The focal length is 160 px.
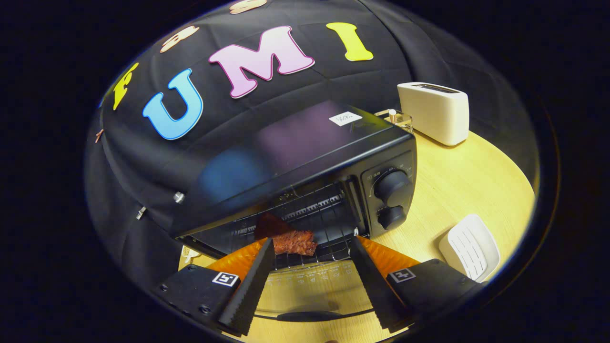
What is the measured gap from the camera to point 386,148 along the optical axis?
0.340 ft

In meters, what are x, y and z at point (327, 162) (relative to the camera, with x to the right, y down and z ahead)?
(0.014, -0.014, 0.117)

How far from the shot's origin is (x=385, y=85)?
537 mm

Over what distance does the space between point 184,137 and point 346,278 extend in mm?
768

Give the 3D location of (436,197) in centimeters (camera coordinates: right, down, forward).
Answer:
(24.0, 4.3, 21.9)

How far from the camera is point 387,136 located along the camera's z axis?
0.367 feet

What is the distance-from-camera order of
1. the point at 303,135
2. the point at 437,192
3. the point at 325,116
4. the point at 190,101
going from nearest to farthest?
the point at 303,135 → the point at 325,116 → the point at 437,192 → the point at 190,101

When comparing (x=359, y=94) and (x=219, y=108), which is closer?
(x=219, y=108)

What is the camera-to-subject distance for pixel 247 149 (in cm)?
23.0

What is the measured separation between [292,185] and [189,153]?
2.251 ft

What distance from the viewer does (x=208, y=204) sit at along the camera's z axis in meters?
0.150

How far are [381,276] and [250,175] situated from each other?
0.153m

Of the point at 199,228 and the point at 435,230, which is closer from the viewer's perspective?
the point at 199,228

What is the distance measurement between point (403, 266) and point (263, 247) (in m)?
0.114

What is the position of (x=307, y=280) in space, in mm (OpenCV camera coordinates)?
(-3, 197, 206)

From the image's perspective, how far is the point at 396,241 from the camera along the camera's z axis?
0.203 meters

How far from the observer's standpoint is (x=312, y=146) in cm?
14.5

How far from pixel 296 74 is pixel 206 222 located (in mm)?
599

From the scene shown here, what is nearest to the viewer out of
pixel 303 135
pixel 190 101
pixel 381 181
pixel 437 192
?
pixel 381 181

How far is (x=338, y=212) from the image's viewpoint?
0.267 m

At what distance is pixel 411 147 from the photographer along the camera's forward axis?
10.4 centimetres

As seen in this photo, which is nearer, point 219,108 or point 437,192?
point 437,192

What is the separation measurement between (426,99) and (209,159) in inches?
32.18
